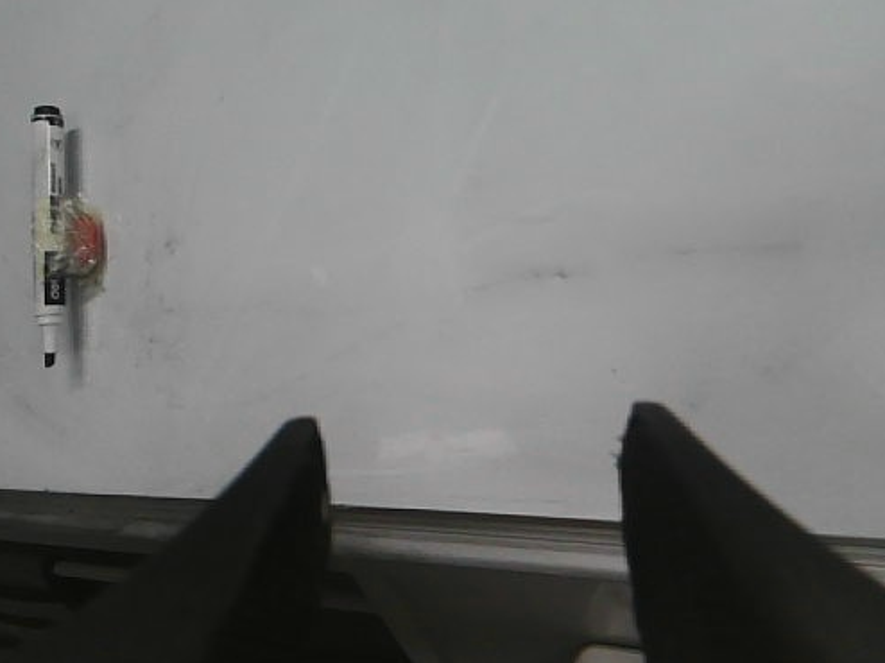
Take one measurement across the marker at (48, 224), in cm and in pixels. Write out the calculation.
Physical span: about 14.1 cm
Edge pixels: (47, 106), (50, 366)
Apparent span = sqrt((50 - 47)^2 + (366 - 106)^2) = 260 px
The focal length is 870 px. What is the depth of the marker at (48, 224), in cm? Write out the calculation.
Distance = focal length * physical span / apparent span = 870 * 14.1 / 260 = 47.2 cm
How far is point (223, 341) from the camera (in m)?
0.421
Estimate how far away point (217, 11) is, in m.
0.438
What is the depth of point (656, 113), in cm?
31.9
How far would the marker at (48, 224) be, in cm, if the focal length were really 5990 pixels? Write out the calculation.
Distance = focal length * physical span / apparent span = 5990 * 14.1 / 260 = 324.8 cm
